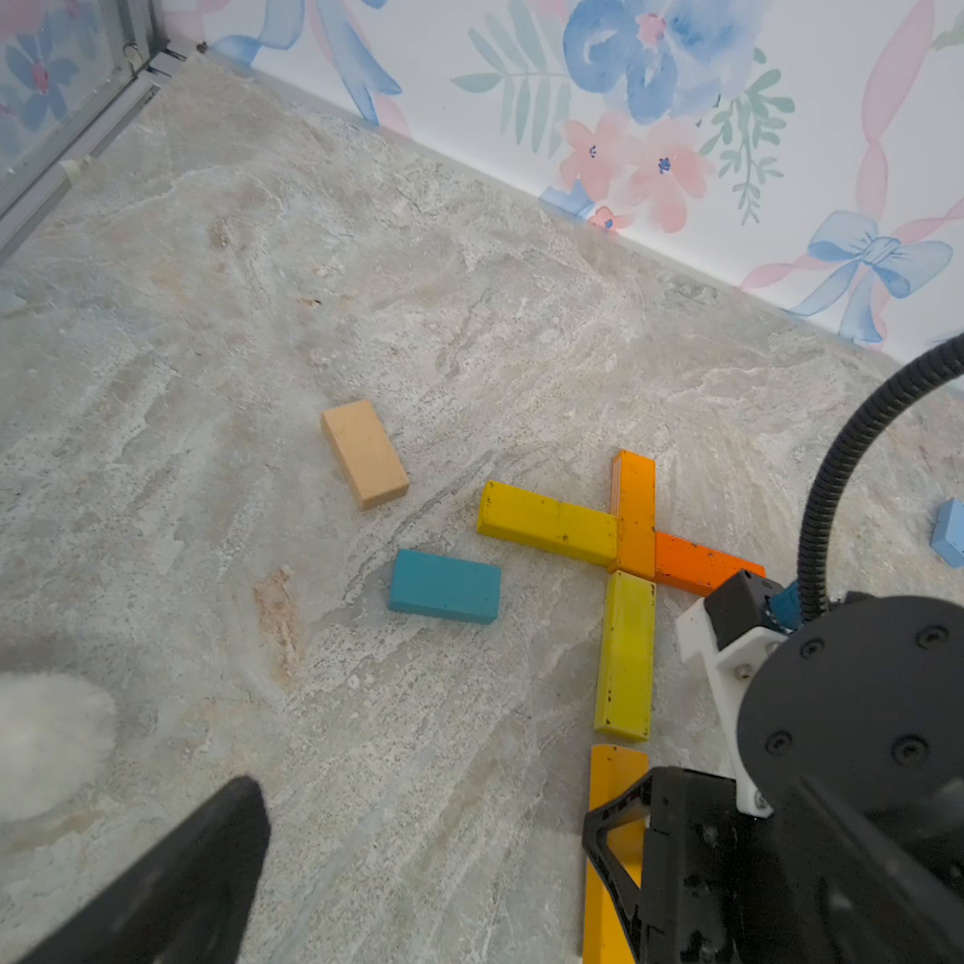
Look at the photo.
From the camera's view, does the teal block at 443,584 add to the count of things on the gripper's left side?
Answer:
yes
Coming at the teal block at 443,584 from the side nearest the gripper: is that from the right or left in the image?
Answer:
right
